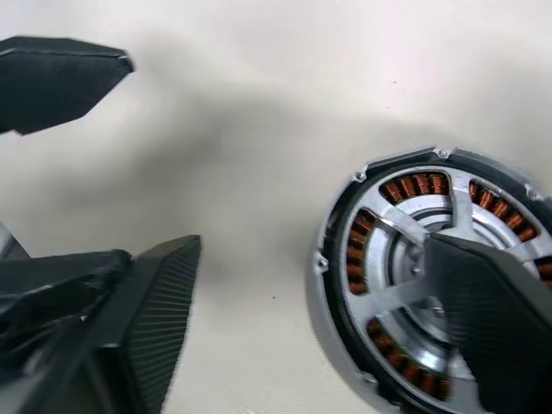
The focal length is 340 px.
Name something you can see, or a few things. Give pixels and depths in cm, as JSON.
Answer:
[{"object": "spoked rotor", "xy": [392, 298], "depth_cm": 9.6}]

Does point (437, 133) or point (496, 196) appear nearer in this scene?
point (496, 196)

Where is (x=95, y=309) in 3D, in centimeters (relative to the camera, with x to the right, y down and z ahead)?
(-3.2, 1.8, 6.2)

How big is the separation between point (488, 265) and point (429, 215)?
0.038 m

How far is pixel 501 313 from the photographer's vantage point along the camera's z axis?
6.7 centimetres

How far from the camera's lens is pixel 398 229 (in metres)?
0.103

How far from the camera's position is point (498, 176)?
110 millimetres

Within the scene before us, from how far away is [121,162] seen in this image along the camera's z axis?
7.04 inches

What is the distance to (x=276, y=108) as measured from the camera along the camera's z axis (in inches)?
6.96

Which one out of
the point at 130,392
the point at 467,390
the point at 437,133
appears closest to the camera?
the point at 130,392

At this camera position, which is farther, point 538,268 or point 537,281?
point 538,268

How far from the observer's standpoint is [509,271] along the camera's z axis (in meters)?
0.068

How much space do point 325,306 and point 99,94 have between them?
0.100 meters

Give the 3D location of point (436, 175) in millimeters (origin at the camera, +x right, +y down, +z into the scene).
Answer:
(53, -11, 111)

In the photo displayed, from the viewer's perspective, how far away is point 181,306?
8.2cm

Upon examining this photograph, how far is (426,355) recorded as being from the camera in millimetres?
92

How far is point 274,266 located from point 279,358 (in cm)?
3.7
